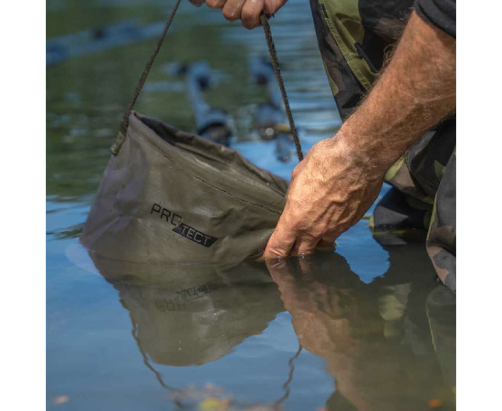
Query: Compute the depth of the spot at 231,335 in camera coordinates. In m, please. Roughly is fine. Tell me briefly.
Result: It's 0.80 metres away.
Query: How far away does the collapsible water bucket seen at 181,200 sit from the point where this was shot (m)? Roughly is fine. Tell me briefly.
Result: Depth: 0.91 metres.
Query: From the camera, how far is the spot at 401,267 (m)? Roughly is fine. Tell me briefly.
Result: About 0.92 metres from the camera.
